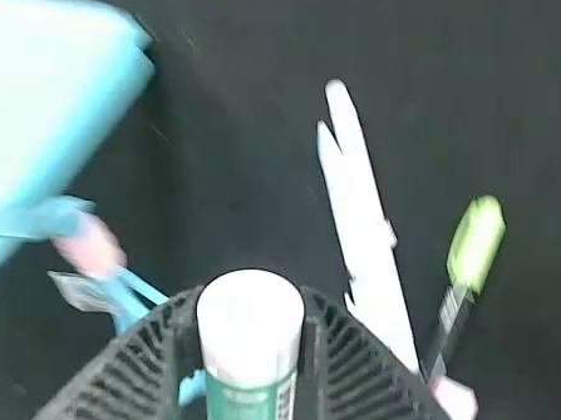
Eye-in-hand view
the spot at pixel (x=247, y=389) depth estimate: 12 centimeters.
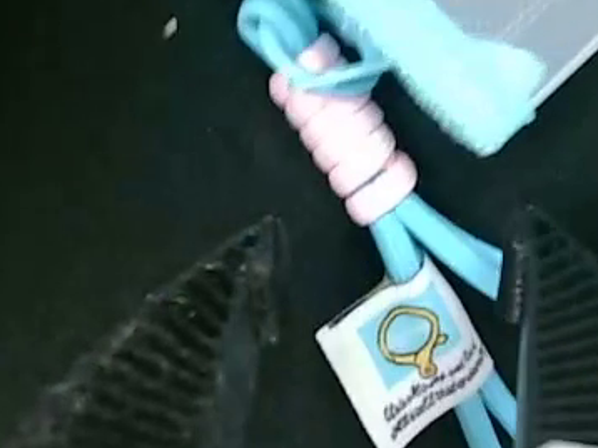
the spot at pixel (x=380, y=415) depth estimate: 15 centimeters.
